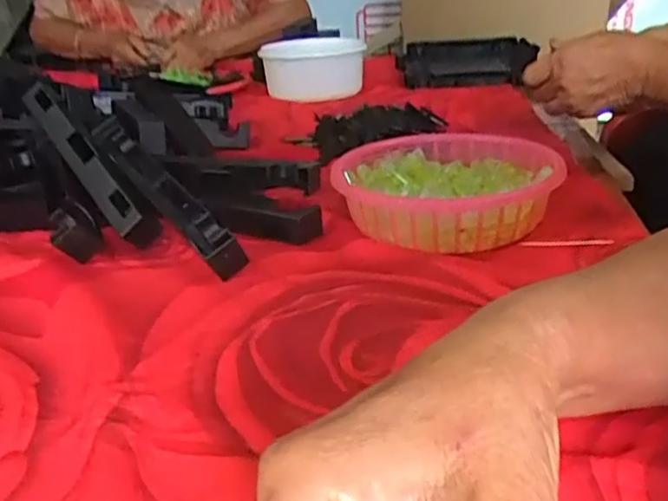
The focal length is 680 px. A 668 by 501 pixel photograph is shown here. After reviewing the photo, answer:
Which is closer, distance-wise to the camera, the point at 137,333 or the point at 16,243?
the point at 137,333

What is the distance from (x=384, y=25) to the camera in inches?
90.56

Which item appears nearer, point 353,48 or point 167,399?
point 167,399

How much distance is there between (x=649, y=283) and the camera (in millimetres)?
272

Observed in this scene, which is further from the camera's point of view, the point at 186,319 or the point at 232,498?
the point at 186,319

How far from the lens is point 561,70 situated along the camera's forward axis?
0.67 m

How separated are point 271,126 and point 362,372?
57.3cm

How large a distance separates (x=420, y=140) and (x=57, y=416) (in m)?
0.38

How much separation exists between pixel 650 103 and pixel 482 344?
20.95 inches

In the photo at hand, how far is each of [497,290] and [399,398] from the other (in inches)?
10.04

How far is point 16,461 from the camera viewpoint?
0.30 metres

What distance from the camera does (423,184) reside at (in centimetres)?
50.7

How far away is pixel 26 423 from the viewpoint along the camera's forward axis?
12.78 inches

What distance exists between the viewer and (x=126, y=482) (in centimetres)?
27.7

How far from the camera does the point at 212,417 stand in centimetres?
32.5

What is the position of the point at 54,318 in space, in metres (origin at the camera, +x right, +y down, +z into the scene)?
(-0.171, 0.042, 0.419)

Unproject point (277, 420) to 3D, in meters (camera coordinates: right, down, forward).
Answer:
(-0.027, 0.080, 0.320)

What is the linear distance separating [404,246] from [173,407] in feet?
0.72

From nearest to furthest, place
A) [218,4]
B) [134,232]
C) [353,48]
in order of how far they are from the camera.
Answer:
[134,232]
[353,48]
[218,4]

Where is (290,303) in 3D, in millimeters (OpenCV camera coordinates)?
(-27, 33, 426)

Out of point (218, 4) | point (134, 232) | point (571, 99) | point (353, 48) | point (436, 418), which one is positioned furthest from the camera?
point (218, 4)

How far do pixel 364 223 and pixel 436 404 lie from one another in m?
0.31

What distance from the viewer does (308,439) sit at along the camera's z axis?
18.0 cm
